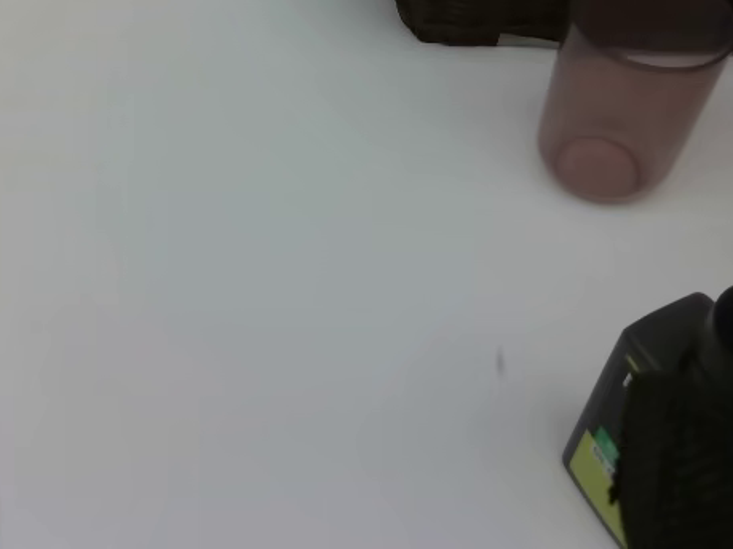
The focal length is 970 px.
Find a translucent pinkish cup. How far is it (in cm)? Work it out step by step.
Pixel: (650, 39)
Opposite edges: (562, 47), (697, 118)
Size in the image = √((697 − 562)² + (118 − 47)²) = 153 px
Real size ≈ 6.3 cm
Depth = focal length × real size ÷ size in the image = 970 × 6.3 ÷ 153 = 39.9 cm
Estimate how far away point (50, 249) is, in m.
0.442
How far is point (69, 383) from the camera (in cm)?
39.8
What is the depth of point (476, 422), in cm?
38.8
